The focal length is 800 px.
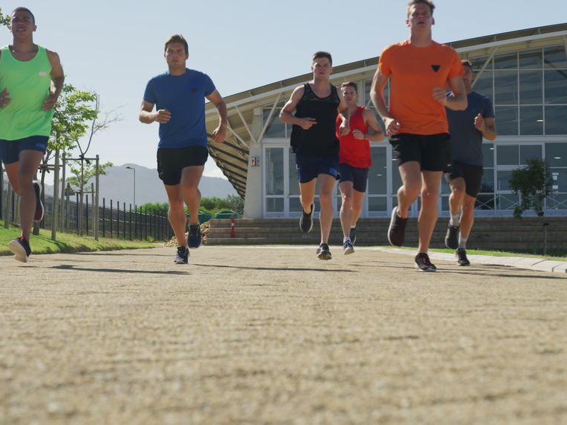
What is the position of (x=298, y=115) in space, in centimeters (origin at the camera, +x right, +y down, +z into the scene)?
(15, -103, 858)

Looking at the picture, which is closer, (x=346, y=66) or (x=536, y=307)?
(x=536, y=307)

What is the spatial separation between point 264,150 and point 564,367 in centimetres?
3026

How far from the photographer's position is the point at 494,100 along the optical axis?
106ft

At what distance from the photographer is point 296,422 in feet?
4.45

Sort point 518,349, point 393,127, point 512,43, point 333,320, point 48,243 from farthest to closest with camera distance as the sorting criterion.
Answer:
1. point 512,43
2. point 48,243
3. point 393,127
4. point 333,320
5. point 518,349

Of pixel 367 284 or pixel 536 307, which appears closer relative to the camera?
pixel 536 307

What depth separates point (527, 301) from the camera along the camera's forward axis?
11.7ft

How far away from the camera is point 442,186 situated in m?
30.9

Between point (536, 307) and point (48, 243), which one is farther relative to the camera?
point (48, 243)

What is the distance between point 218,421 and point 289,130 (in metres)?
31.4

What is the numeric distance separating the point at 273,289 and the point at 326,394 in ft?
8.42

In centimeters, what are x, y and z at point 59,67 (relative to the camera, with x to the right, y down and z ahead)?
(-209, -136, 740)

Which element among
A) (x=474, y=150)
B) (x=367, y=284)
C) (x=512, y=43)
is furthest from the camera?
(x=512, y=43)

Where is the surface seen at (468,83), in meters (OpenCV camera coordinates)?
(1.86, -1.29, 8.19)

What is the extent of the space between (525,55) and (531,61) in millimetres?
333

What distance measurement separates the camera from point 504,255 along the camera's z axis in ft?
32.6

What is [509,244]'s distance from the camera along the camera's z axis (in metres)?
25.1

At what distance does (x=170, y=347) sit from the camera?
214 centimetres

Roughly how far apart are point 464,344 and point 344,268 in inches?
172

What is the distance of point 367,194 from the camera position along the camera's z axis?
31.4 m

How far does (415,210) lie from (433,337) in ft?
96.8

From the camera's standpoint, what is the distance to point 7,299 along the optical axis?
3.37 m
